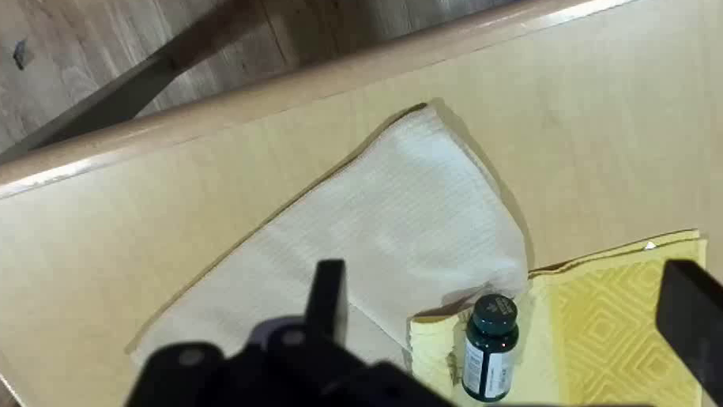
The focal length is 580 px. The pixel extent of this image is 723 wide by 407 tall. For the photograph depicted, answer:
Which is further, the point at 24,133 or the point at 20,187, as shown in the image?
the point at 24,133

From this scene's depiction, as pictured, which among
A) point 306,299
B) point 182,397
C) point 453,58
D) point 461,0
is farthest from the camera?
point 461,0

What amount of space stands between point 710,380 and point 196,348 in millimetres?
114

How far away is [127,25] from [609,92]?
3.225 feet

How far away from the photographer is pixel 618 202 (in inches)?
21.41

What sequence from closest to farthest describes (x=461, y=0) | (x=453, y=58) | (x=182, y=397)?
(x=182, y=397) < (x=453, y=58) < (x=461, y=0)

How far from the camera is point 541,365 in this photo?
2.045ft

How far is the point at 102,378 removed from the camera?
56.6 cm

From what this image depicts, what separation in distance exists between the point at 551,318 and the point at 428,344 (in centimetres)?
13.6

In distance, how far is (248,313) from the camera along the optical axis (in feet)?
1.793

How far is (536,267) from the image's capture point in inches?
22.24

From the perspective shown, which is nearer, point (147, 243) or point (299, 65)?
point (147, 243)

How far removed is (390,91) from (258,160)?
12.4 centimetres

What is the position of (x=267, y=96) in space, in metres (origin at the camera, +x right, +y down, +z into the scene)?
(-0.075, -0.086, 0.474)

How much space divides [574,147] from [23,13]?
3.570 feet

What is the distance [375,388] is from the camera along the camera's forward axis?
0.298ft

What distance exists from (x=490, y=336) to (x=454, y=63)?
253 millimetres

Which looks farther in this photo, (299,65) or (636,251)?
(299,65)

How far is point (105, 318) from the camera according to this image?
540mm

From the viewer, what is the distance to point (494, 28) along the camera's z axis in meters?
0.471

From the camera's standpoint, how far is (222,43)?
120.1 centimetres

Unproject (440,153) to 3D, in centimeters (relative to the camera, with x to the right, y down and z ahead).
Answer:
(6.9, -4.3, 49.8)

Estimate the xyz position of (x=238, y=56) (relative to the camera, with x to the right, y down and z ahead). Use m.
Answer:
(-0.250, -0.300, 1.215)
